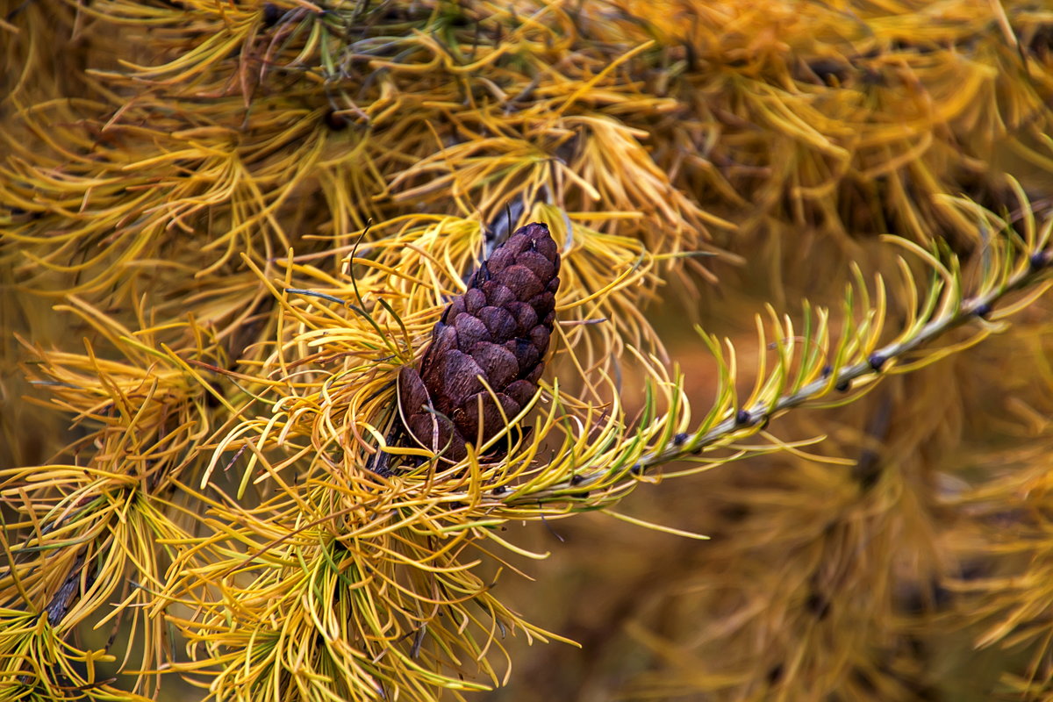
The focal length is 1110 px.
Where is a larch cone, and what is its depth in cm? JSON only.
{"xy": [485, 348], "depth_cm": 14.5}
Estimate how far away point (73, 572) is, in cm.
15.8
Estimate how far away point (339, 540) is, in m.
0.143
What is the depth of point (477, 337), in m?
0.145
